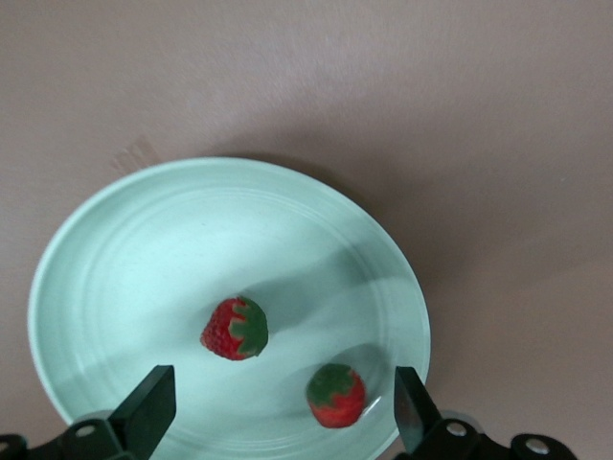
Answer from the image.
So how far away from us is the plate @ (184,235) in this picture?
Answer: 0.185 m
Relative to the claw's center line in the wrist camera, how far up or down is the plate @ (184,235)?
Answer: up 0.060 m
Is the strawberry @ (235,334) within a radius of 0.05 m around the gripper fingertips?
Answer: yes
Could you tell me how far to the left or right the plate @ (184,235) is from the fingers?
Answer: left 0.052 m
